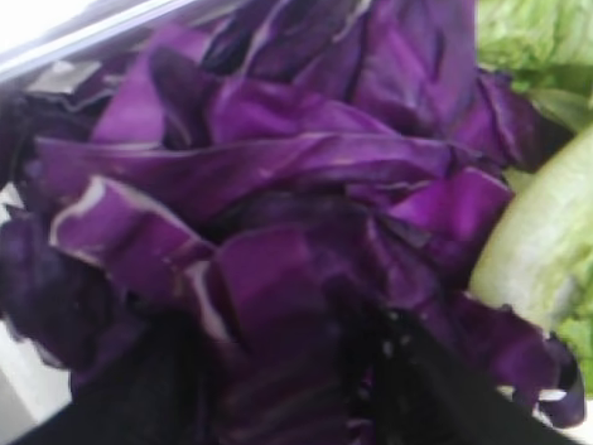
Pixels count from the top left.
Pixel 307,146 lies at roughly 110mm from the camera.
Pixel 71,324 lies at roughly 116mm from the camera.
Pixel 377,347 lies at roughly 111mm from the camera.
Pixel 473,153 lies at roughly 121mm from the camera.
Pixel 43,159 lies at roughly 96mm from the camera.
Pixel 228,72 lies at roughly 101mm from the camera.
